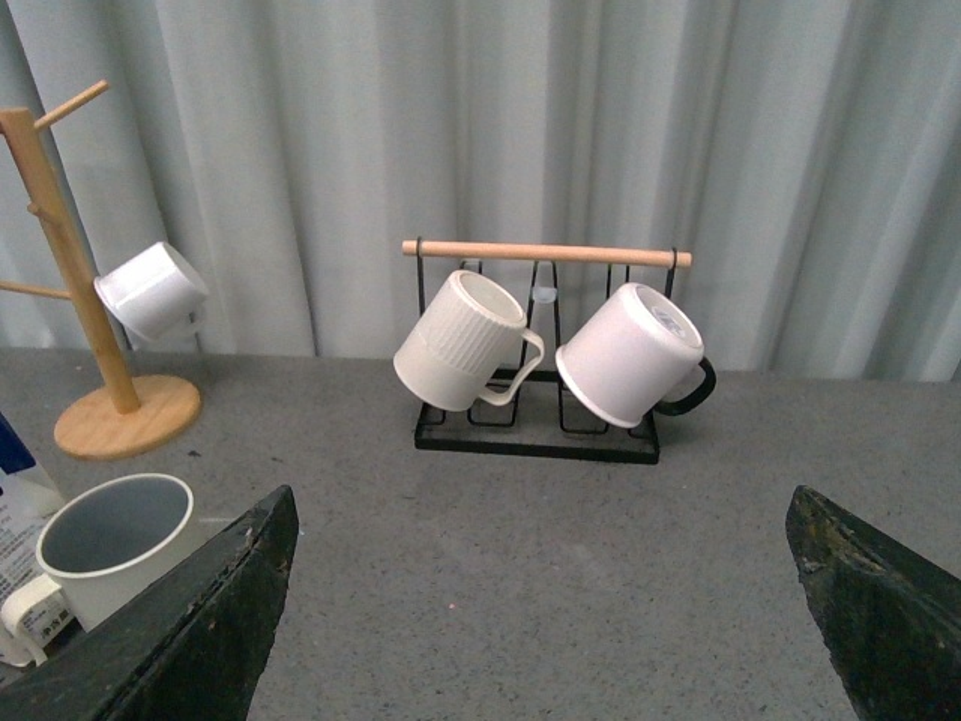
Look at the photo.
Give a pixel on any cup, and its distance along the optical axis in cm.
(113, 549), 37.8 centimetres
